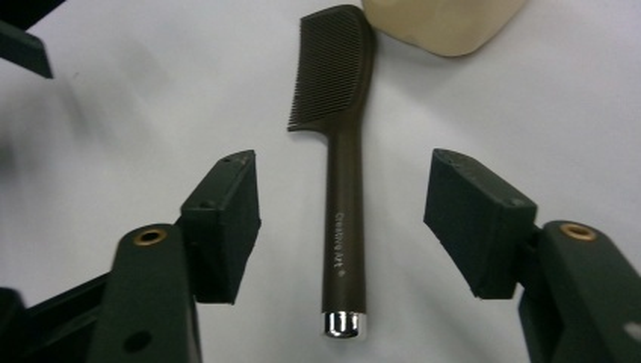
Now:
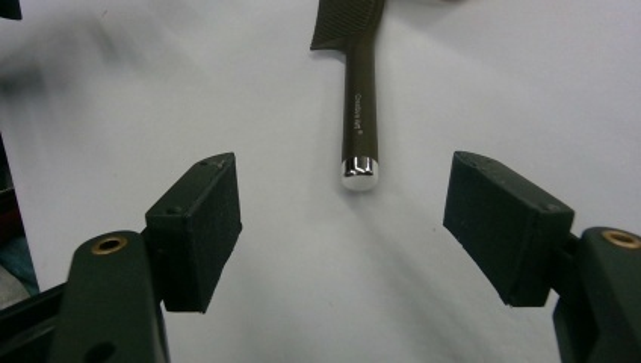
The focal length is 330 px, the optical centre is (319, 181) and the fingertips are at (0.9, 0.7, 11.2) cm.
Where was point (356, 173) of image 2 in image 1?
[339, 334]
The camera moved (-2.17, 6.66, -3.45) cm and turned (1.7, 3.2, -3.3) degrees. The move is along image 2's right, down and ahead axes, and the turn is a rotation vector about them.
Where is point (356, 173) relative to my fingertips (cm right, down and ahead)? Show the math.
Match in image 1: (339, 334)
Lens distortion: small
With the camera's turn undone = (339, 334) rotated by (-1.7, -3.2, 3.3) degrees = (311, 346)
Shift in y = 346 − 173 = 173 px
Pixels from centre = 346 − 181 = 165 px
Depth = (focal length × move down − pixels from centre × move ahead) ÷ shift = (330 × 6.66 − 165 × (-3.45)) ÷ 173 = (2197.8 − (-569.25)) ÷ 173 = 2767.05 ÷ 173 = 16.0 cm
Right of the camera = (x − centre x) × depth ÷ focal length = (356 − 319) × 16.0 ÷ 330 = 1.8 cm
Down from the camera = (y − centre y) × depth ÷ focal length = (173 − 181) × 16.0 ÷ 330 = -0.4 cm
Offset = (right, down, depth) − fingertips = (1.8, -0.4, 16.0) − (0.9, 0.7, 11.2) = (0.9, -1.1, 4.8) cm
If I closed now, would that point be between the fingertips? no
